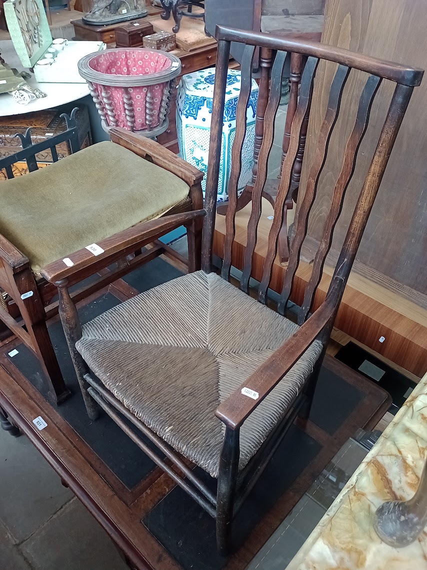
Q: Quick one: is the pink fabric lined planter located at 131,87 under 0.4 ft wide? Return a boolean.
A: false
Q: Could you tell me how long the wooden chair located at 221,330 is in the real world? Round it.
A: 3 ft
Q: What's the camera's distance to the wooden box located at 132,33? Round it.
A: 10 ft
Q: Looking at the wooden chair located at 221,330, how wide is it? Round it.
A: 2 ft
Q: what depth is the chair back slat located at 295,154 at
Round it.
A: 4 ft
